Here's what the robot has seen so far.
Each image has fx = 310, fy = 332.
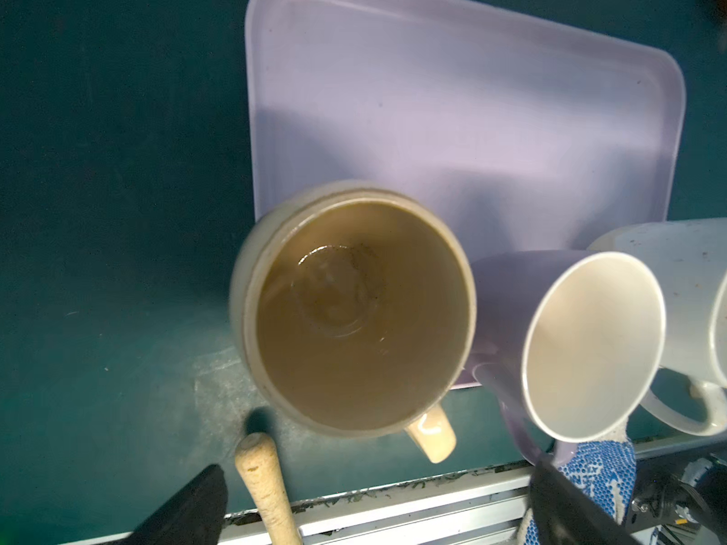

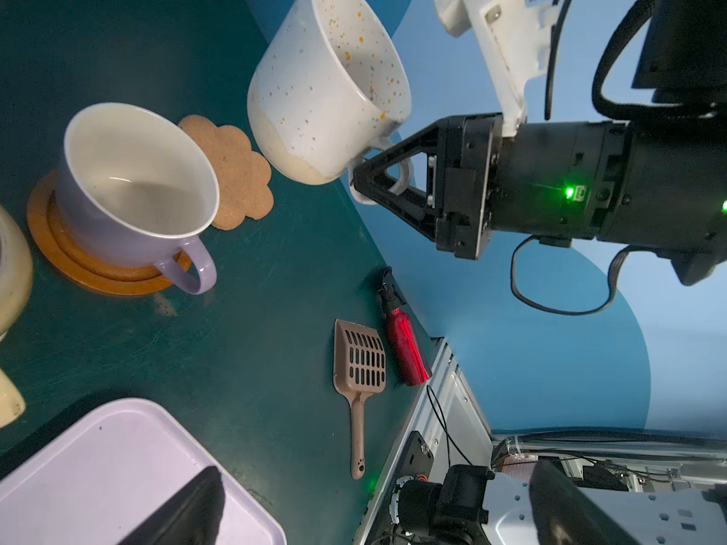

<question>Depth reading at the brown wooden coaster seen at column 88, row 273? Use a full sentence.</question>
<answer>Measured from the camera, the brown wooden coaster seen at column 88, row 273 is 25 centimeters away.</answer>
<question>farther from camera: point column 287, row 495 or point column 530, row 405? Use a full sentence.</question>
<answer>Comparing point column 530, row 405 and point column 287, row 495, the more distant object is point column 530, row 405.</answer>
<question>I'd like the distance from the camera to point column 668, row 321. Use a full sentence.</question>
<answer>Seen from the camera, point column 668, row 321 lies at a depth of 44 centimeters.</answer>
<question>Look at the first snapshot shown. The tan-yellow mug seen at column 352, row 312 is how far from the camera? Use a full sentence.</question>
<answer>Measured from the camera, the tan-yellow mug seen at column 352, row 312 is 19 centimeters away.</answer>
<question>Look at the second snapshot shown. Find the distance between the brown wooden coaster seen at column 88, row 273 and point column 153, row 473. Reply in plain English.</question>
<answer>Straight-line distance, the brown wooden coaster seen at column 88, row 273 to point column 153, row 473: 16 centimeters.</answer>
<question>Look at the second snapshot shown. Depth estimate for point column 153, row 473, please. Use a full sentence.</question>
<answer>The distance between the lens and point column 153, row 473 is 24 centimeters.</answer>
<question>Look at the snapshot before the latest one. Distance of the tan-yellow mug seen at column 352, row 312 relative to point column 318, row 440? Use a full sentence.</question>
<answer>The Euclidean distance from point column 318, row 440 to the tan-yellow mug seen at column 352, row 312 measures 9 centimeters.</answer>
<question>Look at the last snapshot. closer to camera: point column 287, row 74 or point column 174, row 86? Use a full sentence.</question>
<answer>Of the two, point column 287, row 74 and point column 174, row 86, the one nearest the camera is point column 287, row 74.</answer>
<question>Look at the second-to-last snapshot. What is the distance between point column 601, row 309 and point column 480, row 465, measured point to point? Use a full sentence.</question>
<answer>In the real scene, point column 601, row 309 and point column 480, row 465 are separated by 15 centimeters, point to point.</answer>
